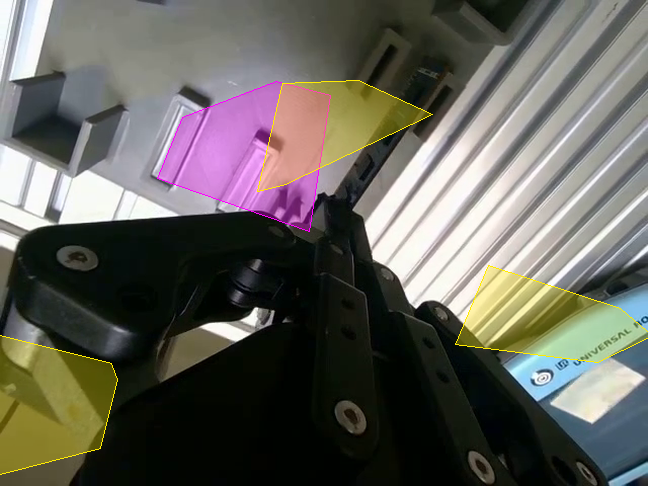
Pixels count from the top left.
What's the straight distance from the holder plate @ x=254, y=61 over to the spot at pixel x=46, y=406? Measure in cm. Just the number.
19.3

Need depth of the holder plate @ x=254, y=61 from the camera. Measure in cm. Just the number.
21.7

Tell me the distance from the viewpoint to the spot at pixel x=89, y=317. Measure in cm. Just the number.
6.4

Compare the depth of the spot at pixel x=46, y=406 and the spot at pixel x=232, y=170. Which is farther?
spot at pixel x=232, y=170

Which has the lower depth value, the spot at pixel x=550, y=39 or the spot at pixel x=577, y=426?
spot at pixel x=550, y=39

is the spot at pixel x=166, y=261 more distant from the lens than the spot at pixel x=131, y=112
nope

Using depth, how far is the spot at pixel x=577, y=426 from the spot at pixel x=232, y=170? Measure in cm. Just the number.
35.6

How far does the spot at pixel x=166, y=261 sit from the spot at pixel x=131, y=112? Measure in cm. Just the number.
18.4

